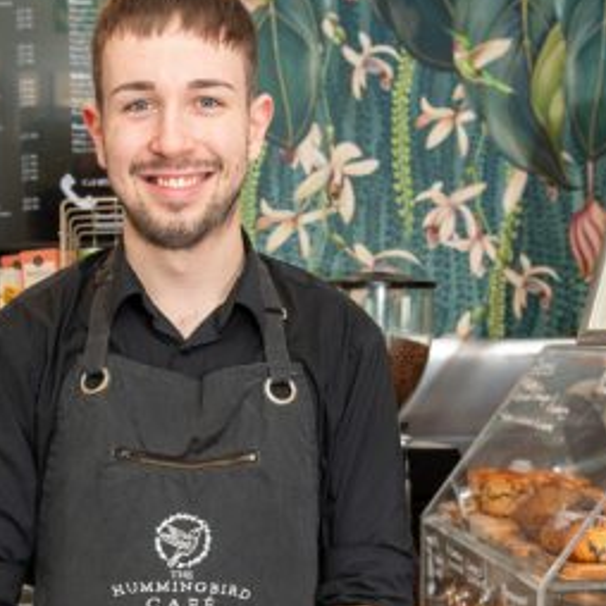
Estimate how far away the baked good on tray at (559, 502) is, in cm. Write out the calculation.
Opposite edges: (516, 523), (594, 487)
Physical span ≈ 15.3 cm
Span in the image = √((594 - 516)² + (523 - 487)²) = 86 px
Focal length ≈ 1090 px
Distance = focal length × physical span / span in the image = 1090 × 15.3 / 86 = 193.9 cm
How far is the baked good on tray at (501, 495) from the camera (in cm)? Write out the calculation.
Opposite edges: (467, 486), (533, 486)
Physical span ≈ 12.7 cm
Span in the image = 533 - 467 = 66 px
Distance = focal length × physical span / span in the image = 1090 × 12.7 / 66 = 209.7 cm
